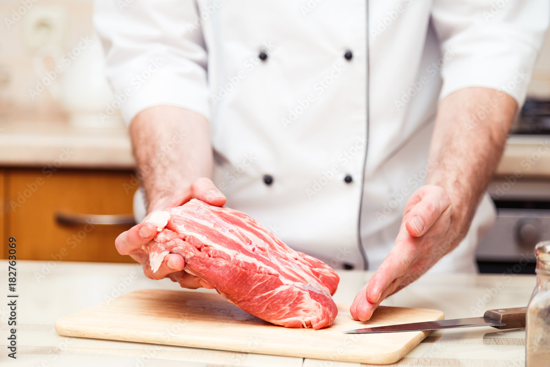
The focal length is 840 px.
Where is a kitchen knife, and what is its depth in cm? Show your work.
Pixel: (485, 320)
Edge pixels: (344, 332), (523, 317)
Size in pixels = √((523 - 344)² + (332 - 317)²) = 180 px
True size ≈ 21.1 cm
Depth = focal length · true size / size in pixels = 840 · 21.1 / 180 = 98.5 cm
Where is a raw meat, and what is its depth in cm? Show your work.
Pixel: (247, 265)
Edge pixels: (152, 215), (336, 311)
Size in pixels = √((336 - 152)² + (311 - 215)²) = 208 px
True size ≈ 24.7 cm
Depth = focal length · true size / size in pixels = 840 · 24.7 / 208 = 99.8 cm
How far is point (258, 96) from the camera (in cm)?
131.9
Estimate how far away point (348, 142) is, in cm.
130.1
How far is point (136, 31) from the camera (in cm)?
135.5
